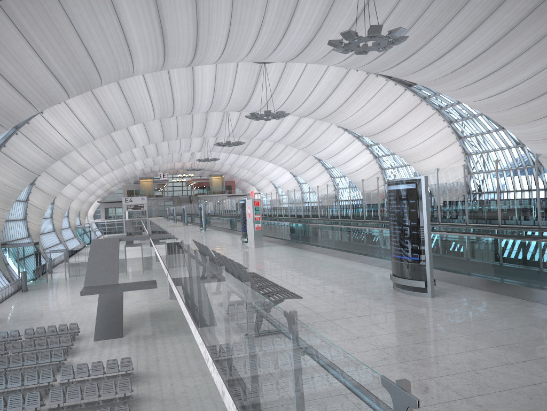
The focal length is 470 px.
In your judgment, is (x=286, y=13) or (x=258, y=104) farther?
(x=258, y=104)

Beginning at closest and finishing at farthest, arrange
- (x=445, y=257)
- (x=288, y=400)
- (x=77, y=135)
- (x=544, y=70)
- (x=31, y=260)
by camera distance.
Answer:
(x=288, y=400) < (x=445, y=257) < (x=544, y=70) < (x=77, y=135) < (x=31, y=260)

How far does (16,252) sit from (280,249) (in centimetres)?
4006

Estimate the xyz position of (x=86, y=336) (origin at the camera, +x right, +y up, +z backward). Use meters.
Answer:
(-10.13, -7.09, -25.71)

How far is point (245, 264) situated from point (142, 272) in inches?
1617

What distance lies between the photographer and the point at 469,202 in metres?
10.2

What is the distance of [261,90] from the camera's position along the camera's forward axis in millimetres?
46264

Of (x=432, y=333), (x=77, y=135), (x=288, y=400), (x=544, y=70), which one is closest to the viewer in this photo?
(x=288, y=400)

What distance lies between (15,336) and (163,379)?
1065 centimetres

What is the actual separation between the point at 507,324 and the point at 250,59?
31045mm

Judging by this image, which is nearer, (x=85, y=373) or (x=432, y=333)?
(x=432, y=333)

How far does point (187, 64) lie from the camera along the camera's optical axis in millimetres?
32230

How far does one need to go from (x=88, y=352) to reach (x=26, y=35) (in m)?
15.5

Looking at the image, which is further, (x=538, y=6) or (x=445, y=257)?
(x=538, y=6)

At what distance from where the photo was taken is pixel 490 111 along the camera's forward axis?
3900cm

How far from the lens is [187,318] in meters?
7.67

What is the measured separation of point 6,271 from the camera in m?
44.1

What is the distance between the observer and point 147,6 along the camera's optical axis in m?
24.4

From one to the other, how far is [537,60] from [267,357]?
36191mm

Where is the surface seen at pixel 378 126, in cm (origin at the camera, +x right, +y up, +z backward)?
(1158, 875, -5227)

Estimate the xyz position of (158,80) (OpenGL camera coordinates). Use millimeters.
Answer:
(-10028, 10917, -41461)

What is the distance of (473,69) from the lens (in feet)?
112

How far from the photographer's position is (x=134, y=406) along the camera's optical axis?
16060 millimetres
